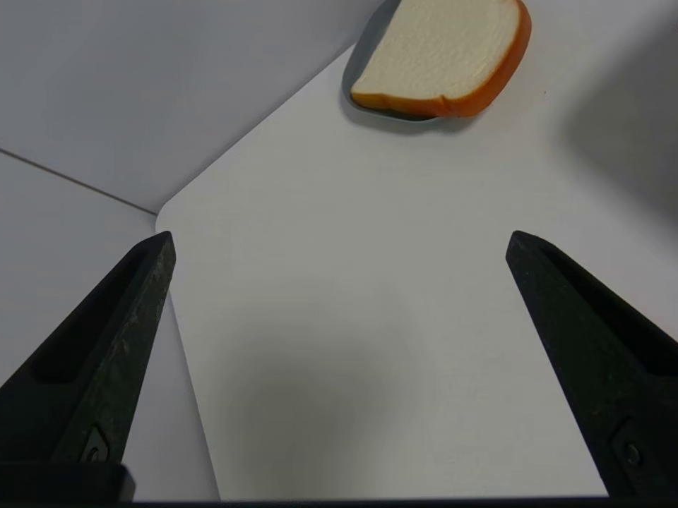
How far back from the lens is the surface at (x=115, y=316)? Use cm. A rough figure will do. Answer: 8 cm
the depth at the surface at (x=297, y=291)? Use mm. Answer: 437 mm
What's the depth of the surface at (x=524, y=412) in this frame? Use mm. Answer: 323 mm
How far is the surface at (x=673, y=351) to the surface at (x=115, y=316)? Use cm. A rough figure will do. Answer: 10 cm
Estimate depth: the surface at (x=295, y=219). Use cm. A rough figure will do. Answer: 46 cm
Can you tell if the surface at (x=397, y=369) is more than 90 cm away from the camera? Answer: no
